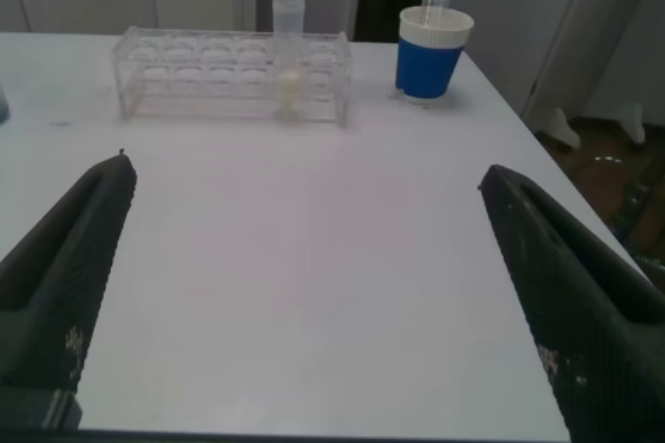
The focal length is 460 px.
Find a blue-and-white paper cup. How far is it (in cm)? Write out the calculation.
Location: (431, 44)
Edges: (399, 52), (459, 56)
Apparent size = √((459 - 399)² + (56 - 52)²) = 60 px
Actual size ≈ 6.4 cm
Depth = focal length × actual size / apparent size = 460 × 6.4 / 60 = 49.1 cm
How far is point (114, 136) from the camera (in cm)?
45.9
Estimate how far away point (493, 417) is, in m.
0.25
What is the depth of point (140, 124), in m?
0.48
